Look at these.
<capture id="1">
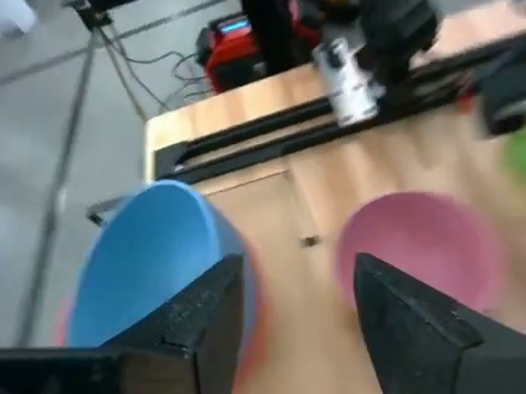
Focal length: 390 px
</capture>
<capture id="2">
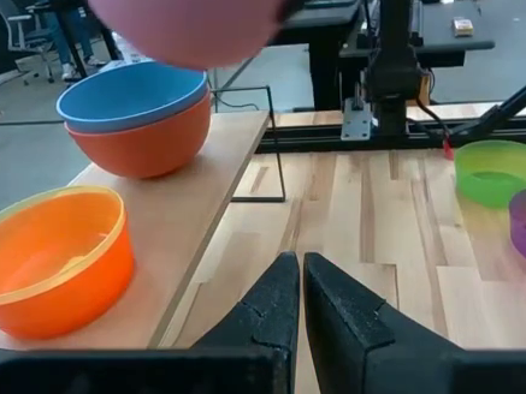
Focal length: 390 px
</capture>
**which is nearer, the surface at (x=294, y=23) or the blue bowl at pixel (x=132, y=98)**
The blue bowl at pixel (x=132, y=98).

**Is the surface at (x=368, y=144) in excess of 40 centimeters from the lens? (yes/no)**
Yes.

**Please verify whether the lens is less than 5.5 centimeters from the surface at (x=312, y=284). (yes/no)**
No.

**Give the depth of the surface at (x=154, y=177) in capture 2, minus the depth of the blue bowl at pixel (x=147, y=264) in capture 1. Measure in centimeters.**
12.3 centimeters.

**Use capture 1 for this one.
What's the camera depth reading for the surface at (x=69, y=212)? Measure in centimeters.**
Approx. 195.5 centimeters.

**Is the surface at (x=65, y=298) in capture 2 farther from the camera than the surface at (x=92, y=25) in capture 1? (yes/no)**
No.

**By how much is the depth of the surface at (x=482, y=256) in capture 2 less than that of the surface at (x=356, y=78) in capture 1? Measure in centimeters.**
12.8 centimeters.

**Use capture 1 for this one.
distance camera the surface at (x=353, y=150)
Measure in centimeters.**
Approx. 54.8 centimeters.

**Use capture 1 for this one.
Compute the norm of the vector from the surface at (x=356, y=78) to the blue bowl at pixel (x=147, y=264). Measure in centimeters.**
Approx. 42.6 centimeters.

